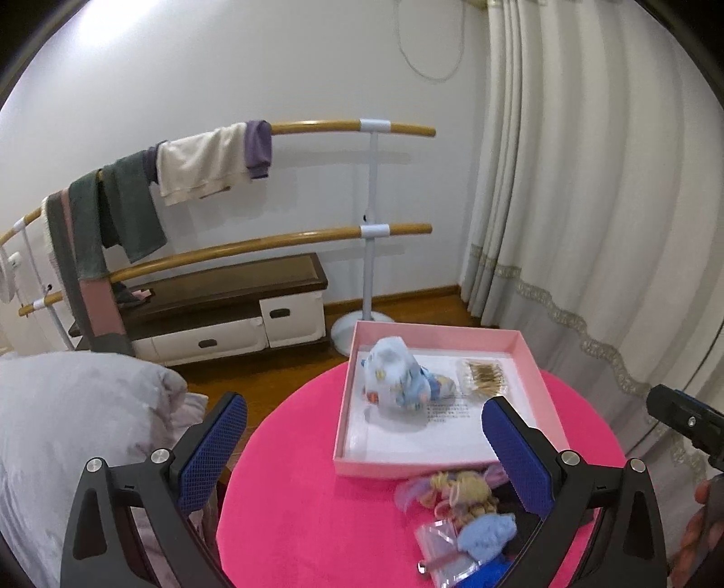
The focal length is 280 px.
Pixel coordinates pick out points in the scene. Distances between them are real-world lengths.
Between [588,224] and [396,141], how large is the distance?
1049mm

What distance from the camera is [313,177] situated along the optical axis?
1.35 metres

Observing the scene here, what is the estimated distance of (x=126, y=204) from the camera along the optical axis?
32.28 inches

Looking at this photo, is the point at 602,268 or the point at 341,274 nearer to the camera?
the point at 602,268

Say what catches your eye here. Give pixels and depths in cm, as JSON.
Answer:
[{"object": "low cabinet", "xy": [217, 316], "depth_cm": 125.0}, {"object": "wooden two-bar rack", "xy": [271, 239], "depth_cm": 113.1}, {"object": "pink box", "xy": [545, 400], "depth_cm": 35.2}, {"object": "round pink table", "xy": [316, 496], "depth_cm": 28.4}]

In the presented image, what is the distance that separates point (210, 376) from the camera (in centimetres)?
141.3

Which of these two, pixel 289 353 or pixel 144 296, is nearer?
pixel 144 296

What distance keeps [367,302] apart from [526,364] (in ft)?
3.73

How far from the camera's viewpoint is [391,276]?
74.14 inches

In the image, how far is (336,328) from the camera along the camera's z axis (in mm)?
1647

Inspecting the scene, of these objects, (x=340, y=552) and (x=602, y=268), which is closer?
(x=340, y=552)

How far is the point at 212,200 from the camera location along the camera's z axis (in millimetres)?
1233

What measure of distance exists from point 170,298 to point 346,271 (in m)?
1.01

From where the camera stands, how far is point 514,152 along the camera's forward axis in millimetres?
1119

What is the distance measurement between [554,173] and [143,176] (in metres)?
1.74

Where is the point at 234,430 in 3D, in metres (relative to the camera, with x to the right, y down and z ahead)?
(-0.047, 0.043, 0.095)

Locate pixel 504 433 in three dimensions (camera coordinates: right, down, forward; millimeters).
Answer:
(52, 43, 89)

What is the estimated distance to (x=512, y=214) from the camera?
1.27m
